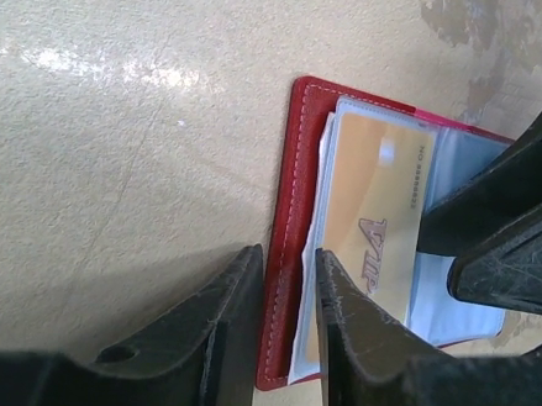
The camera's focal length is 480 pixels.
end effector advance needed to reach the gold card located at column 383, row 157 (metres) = 0.043
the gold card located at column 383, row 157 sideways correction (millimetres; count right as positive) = +34
